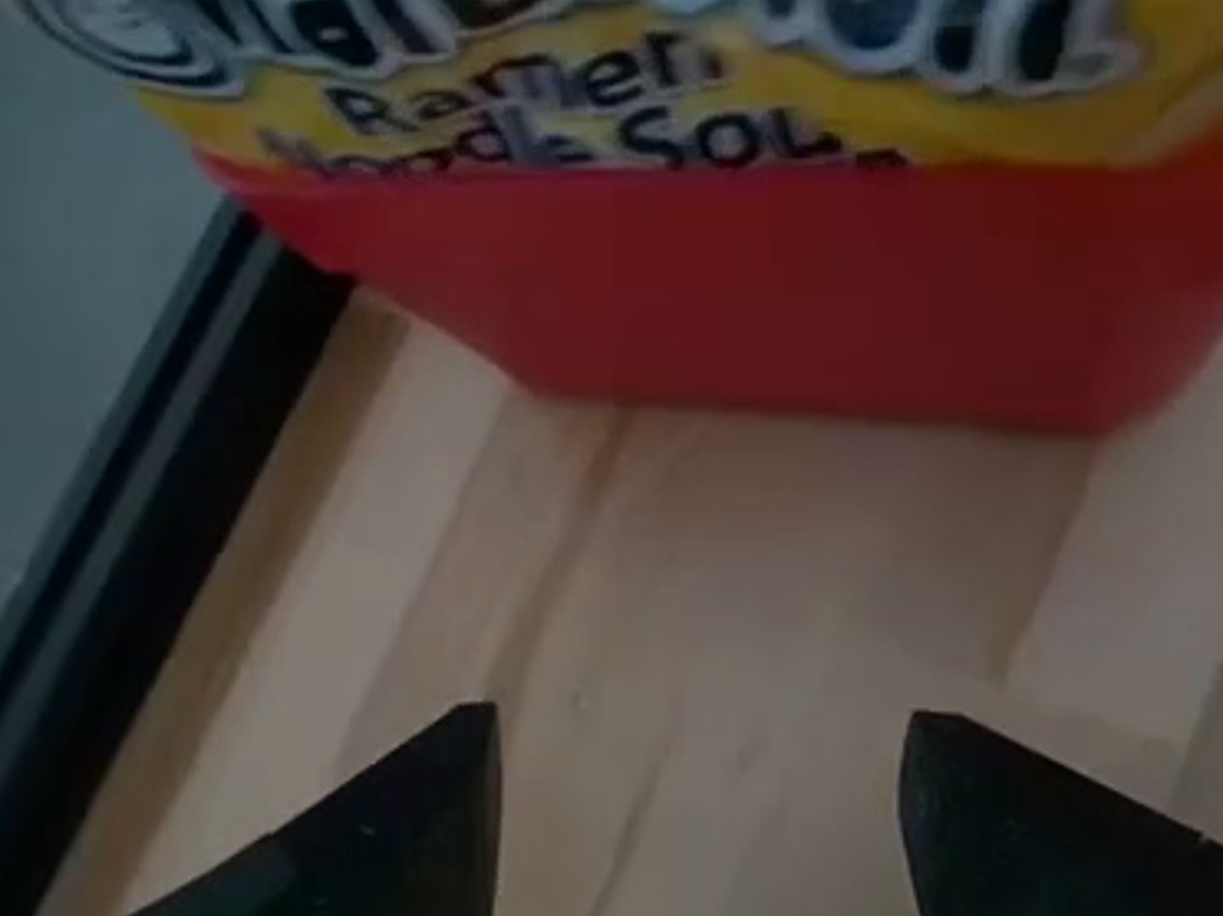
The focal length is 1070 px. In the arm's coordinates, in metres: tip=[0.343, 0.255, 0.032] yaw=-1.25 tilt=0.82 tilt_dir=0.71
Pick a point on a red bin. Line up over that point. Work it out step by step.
Red bin: pixel (878, 304)
Going straight down, the gripper lands at: (799, 819)
Gap right in the picture: about 0.021 m
Gap up in the picture: about 0.046 m
Picture right, in the arm's axes = (cos(yaw), sin(yaw)) = (cos(-1.25), sin(-1.25)) = (0.315, -0.949)
Picture up, in the arm's axes = (-sin(yaw), cos(yaw)) = (0.949, 0.315)
Move = gap right * picture right + gap up * picture up = 0.021 * (0.315, -0.949) + 0.046 * (0.949, 0.315) = (0.050, -0.005) m
Target = tip + move = (0.343, 0.255) + (0.050, -0.005) = (0.393, 0.250) m
Distance to move = sqrt(0.050^2 + (-0.005)^2) = 0.050 m
Lined up to begin with (within 0.02 m)? 0.050 >= 0.02, so no
